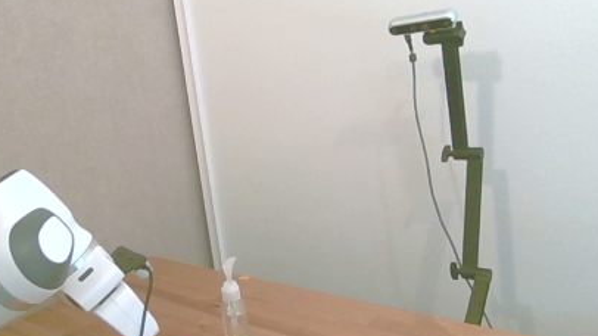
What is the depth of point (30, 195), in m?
0.691
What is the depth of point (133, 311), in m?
0.706
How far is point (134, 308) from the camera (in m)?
0.707
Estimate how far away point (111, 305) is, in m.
0.700
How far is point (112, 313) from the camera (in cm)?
69.8
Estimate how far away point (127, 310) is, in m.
0.703
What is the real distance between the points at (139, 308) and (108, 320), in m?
0.039
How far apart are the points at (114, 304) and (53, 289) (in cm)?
8.5
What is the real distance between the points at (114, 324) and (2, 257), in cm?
15.8
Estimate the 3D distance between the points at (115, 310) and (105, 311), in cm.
1.2
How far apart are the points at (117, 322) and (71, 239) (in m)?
0.113
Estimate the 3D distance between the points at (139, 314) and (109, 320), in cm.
3.6
